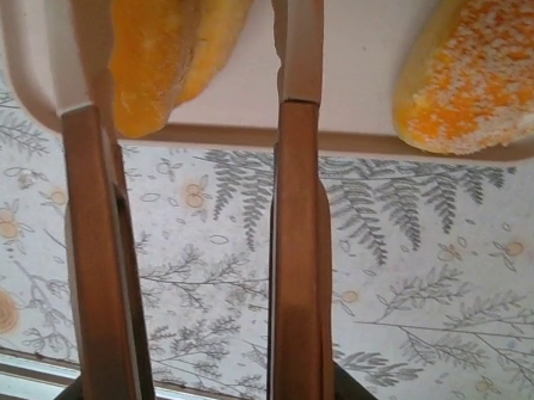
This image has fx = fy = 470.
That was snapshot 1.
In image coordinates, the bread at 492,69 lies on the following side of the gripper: right.
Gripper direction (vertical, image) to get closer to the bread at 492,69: up.
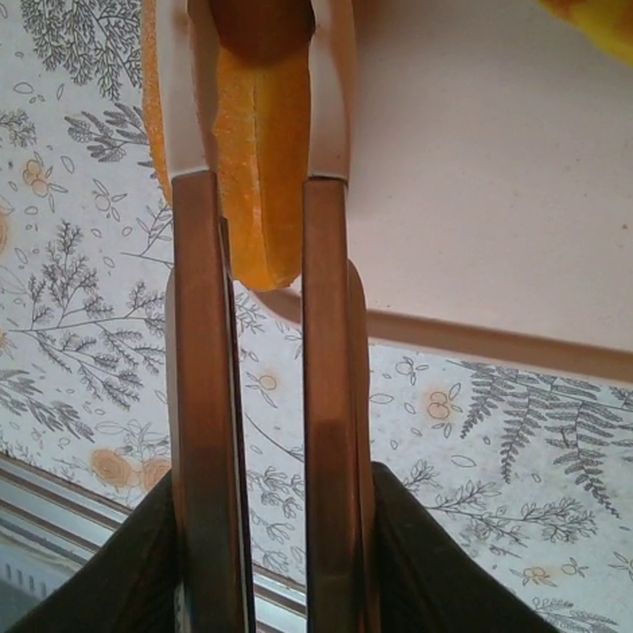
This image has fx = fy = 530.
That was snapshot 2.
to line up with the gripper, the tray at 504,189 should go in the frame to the left.
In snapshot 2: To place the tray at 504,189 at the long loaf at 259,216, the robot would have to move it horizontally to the left in the image.
